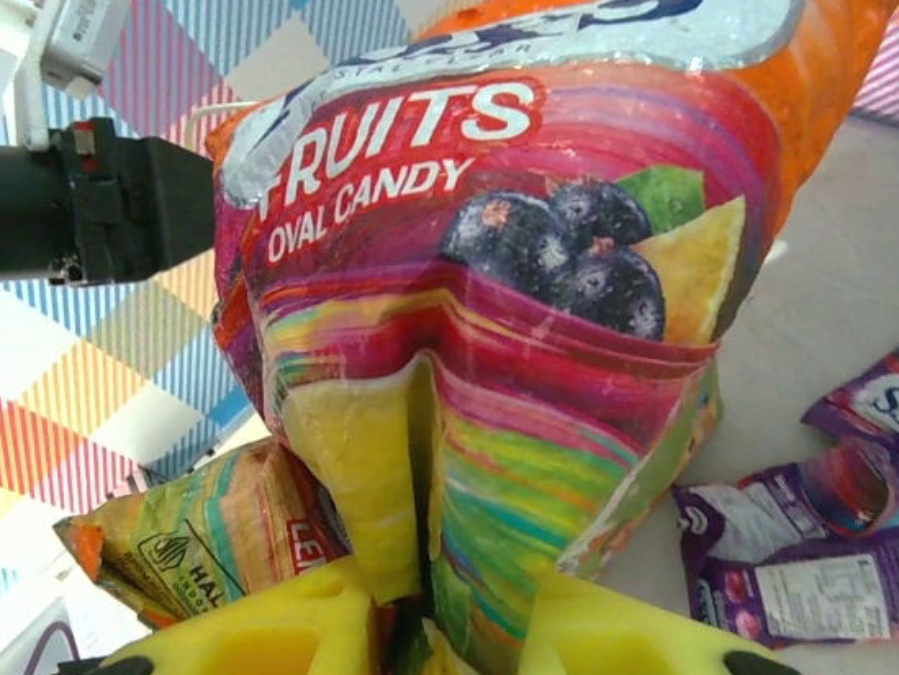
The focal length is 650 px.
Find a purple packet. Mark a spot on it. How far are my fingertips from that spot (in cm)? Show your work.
Where the fingertips would meet: pixel (436, 589), depth ≈ 9.3 cm
Purple packet: pixel (817, 549), depth ≈ 36.8 cm
Forward = object depth - fingertip depth = 36.8 - 9.3 = 27.5 cm
Right of the fingertips ≈ 22.4 cm
Down from the fingertips ≈ 8.2 cm
Distance = √(forward² + right² + down²) = √(27.5² + 22.4² + 8.2²) = 36.4 cm
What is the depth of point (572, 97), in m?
0.070
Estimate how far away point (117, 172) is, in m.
0.267
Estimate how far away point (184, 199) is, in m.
0.293
